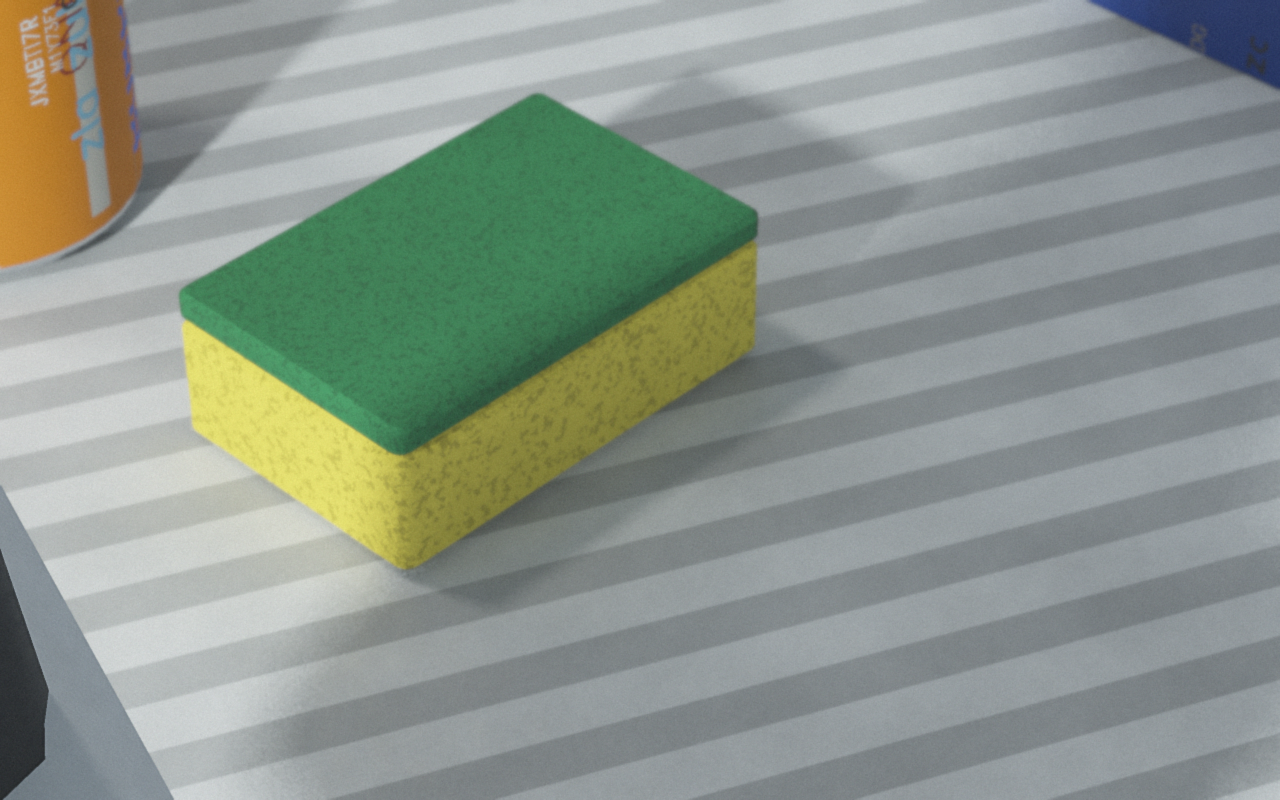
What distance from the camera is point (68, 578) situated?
1.824 ft

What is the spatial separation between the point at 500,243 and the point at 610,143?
0.037 metres

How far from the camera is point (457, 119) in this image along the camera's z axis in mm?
665

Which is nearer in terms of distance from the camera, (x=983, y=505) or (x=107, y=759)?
(x=107, y=759)

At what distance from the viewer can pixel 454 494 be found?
0.554 meters

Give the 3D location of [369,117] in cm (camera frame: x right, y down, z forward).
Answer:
(-5.5, -5.7, 66.6)

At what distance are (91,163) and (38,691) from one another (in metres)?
0.304

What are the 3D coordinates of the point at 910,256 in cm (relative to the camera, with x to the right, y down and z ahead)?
(5.2, -2.7, 62.9)

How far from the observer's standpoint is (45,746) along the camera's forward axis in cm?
32.1

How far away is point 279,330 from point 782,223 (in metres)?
0.121

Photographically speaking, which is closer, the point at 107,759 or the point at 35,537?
the point at 107,759

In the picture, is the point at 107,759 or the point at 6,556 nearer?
the point at 107,759

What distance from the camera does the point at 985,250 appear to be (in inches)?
24.81

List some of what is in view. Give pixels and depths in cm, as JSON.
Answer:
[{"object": "sponge", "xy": [469, 325], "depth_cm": 55.9}]

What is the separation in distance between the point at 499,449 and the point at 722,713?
2.46 inches

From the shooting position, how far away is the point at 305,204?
64.2 centimetres

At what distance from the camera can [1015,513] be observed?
0.569m

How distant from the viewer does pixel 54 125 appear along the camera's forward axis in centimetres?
60.5
